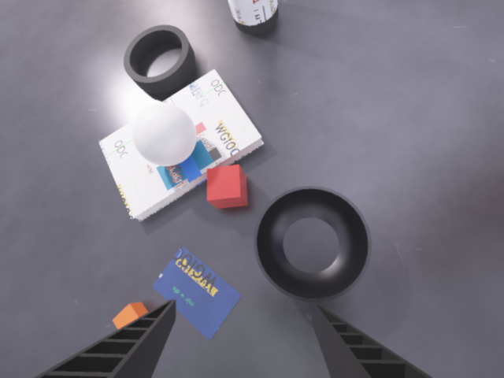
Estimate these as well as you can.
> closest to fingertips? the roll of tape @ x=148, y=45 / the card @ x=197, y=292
the card
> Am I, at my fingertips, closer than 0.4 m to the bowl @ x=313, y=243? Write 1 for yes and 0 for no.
1
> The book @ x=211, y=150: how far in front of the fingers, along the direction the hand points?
0.193 m
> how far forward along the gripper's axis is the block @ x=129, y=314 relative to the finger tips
0.143 m
